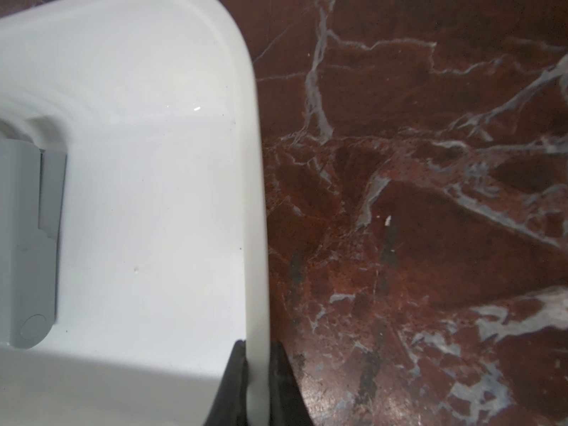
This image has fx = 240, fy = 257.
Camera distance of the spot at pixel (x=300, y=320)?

15.0 cm

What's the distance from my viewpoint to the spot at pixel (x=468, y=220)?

13.8 cm

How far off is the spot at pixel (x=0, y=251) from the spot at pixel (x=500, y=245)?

30.3 cm

